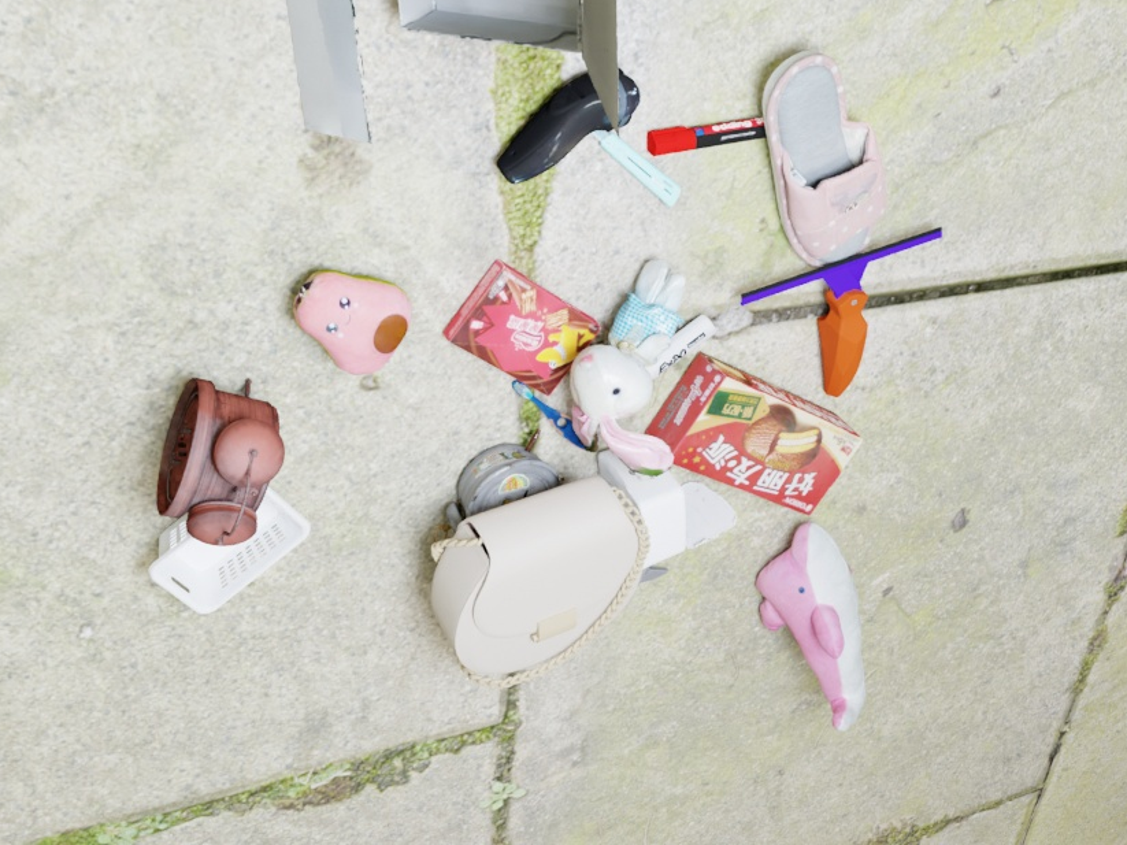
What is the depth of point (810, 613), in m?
1.477
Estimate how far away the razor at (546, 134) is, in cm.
110.4
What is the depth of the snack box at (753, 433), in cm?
138.1
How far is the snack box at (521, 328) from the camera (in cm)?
120.0
